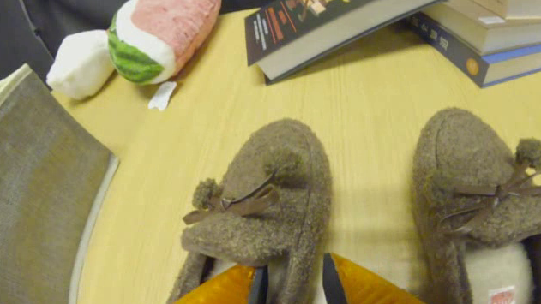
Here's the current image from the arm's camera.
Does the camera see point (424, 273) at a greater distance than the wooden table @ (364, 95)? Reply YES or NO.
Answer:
NO
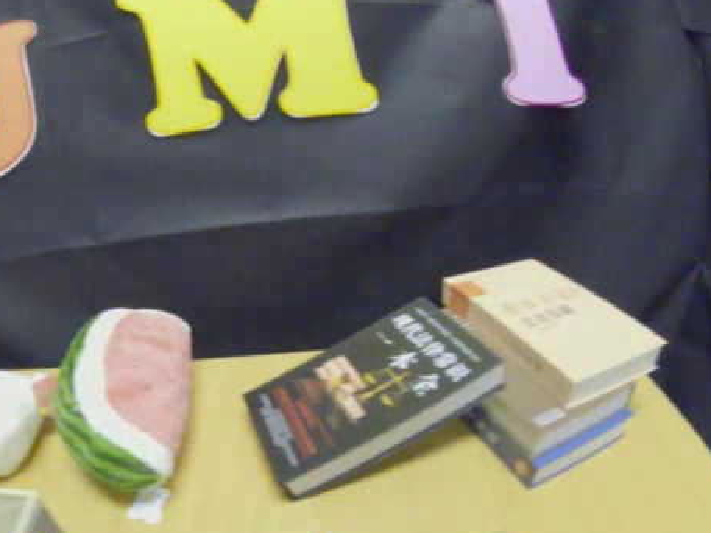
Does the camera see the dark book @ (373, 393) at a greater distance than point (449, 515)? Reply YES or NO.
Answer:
YES
